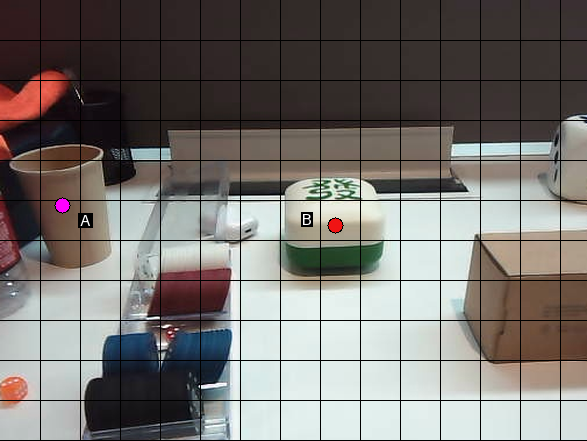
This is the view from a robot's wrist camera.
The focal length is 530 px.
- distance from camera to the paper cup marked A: 0.443 m
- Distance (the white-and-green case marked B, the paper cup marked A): 0.229 m
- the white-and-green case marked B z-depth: 0.434 m
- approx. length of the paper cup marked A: 0.111 m
